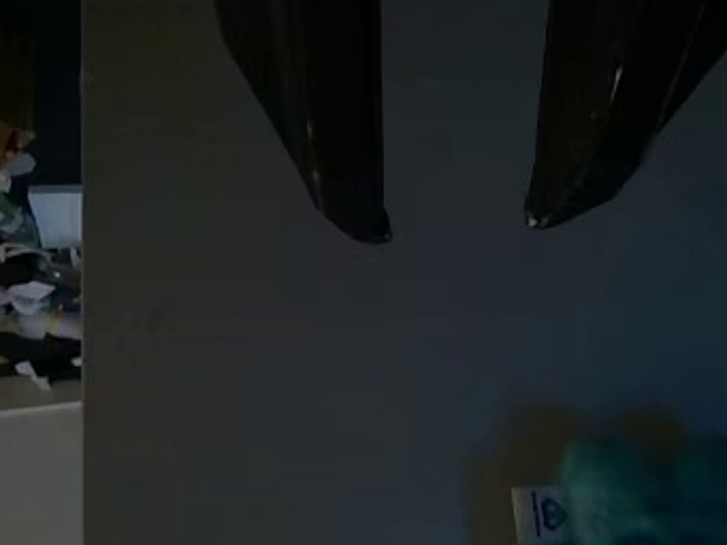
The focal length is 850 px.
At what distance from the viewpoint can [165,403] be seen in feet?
0.923

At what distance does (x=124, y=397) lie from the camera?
28.1 cm

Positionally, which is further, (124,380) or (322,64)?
(124,380)

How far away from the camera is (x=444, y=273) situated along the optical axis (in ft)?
1.021

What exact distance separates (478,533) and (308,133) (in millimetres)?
212

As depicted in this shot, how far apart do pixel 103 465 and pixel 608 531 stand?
15.9cm

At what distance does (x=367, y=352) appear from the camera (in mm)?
295

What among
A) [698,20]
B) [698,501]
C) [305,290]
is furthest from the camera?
[305,290]

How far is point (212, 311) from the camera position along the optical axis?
0.298m

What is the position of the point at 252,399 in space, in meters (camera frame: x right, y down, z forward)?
(-0.037, 0.043, 0.284)

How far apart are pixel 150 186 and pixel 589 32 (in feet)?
0.845

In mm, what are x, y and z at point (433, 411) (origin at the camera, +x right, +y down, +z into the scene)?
(24, 48, 287)

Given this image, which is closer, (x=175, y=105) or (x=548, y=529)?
(x=548, y=529)

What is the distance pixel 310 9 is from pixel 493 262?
249mm

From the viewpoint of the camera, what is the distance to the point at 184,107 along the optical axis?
1.105 ft

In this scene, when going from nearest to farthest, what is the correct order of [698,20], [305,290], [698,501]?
[698,20]
[698,501]
[305,290]

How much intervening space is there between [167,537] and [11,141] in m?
0.860

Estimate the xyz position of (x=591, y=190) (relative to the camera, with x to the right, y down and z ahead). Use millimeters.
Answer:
(26, -9, 98)

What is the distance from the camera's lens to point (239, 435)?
0.278m

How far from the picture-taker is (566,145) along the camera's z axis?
0.095 metres

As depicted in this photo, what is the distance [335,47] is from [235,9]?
0.41 inches

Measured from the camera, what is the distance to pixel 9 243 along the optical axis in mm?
1209
